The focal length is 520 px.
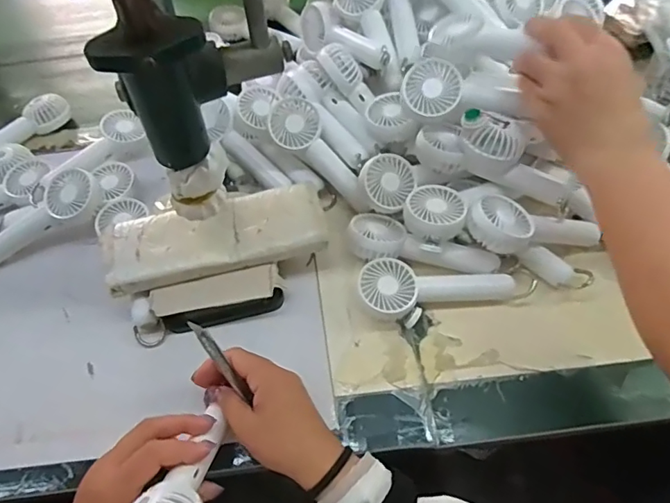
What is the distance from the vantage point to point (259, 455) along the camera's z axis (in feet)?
1.21

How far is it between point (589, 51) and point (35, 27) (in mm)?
914

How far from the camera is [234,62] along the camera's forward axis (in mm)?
372

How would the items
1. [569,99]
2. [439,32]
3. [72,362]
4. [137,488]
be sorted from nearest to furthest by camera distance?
1. [137,488]
2. [569,99]
3. [72,362]
4. [439,32]

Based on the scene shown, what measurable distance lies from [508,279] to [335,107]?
26.5cm

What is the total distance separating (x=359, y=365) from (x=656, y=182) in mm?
273

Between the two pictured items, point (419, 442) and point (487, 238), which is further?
point (487, 238)

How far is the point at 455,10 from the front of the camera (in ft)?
1.87

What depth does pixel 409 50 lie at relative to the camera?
1.905 ft

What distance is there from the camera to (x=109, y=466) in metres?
0.35

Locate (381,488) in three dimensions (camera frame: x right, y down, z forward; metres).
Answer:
(0.033, 0.168, 0.363)

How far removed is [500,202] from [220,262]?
26.6cm

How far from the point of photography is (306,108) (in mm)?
556

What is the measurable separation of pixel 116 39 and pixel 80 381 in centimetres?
30.6

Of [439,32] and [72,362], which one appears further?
[439,32]

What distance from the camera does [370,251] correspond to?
19.73 inches

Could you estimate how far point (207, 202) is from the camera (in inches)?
17.25

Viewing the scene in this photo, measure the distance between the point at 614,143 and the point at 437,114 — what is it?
0.516 feet

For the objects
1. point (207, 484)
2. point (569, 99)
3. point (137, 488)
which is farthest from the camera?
point (569, 99)

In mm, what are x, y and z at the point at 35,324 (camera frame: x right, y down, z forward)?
(-298, 72, 491)

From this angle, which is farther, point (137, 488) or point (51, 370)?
point (51, 370)

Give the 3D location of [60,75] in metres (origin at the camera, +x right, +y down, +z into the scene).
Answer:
(-0.518, -0.331, 0.953)

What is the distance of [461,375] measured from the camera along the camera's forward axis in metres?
0.47
